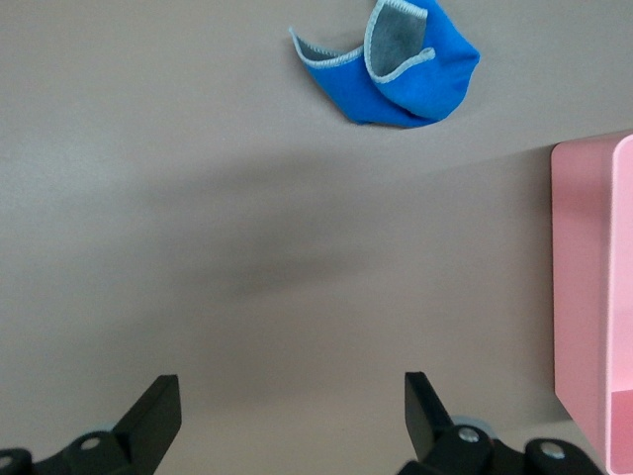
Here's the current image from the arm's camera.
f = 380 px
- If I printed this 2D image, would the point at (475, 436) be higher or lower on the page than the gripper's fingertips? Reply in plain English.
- In the 2D image, the point at (475, 436) appears lower than the gripper's fingertips.
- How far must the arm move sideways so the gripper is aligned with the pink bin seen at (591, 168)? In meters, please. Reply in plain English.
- The arm's lateral step to align the jaws with the pink bin seen at (591, 168) is 0.239 m right.
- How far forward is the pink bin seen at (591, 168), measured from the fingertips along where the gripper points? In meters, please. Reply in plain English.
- Looking down the gripper's axis, the fingertips are behind the pink bin seen at (591, 168) by 0.162 m.
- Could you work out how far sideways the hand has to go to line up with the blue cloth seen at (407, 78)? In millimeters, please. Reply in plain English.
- Seen from the wrist camera, the blue cloth seen at (407, 78) is offset from the fingertips by 81 mm right.
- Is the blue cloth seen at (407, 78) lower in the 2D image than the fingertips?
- No.
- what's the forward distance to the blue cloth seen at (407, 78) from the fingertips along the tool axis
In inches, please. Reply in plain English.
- Looking down the gripper's axis, the fingertips are behind the blue cloth seen at (407, 78) by 5.8 in.
